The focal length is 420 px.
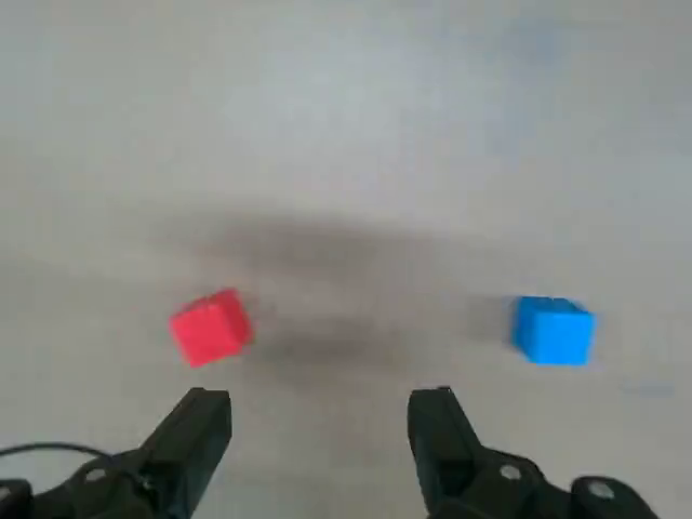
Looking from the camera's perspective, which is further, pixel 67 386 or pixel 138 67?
pixel 67 386

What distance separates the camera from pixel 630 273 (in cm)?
28.5

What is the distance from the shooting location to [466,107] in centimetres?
25.8

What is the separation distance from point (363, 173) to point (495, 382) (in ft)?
0.583

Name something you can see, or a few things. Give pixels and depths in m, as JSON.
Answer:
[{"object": "blue block", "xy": [551, 331], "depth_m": 0.259}, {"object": "red block", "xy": [212, 327], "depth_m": 0.255}]

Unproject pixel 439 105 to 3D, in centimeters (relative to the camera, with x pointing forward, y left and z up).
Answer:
(25.7, -5.6, 9.8)

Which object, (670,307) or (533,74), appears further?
(670,307)

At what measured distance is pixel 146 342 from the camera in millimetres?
294

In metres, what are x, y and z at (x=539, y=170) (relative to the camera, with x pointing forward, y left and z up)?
(0.267, -0.122, 0.060)

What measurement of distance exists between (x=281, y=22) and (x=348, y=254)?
0.147 meters

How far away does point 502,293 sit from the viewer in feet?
0.943

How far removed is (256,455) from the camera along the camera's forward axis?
317 millimetres

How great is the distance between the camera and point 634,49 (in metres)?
0.251

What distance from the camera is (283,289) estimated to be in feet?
0.936

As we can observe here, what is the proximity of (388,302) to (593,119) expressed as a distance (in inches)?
6.86

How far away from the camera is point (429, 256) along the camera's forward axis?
0.921 feet

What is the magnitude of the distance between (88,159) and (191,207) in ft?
0.231

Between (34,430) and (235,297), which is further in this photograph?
(34,430)
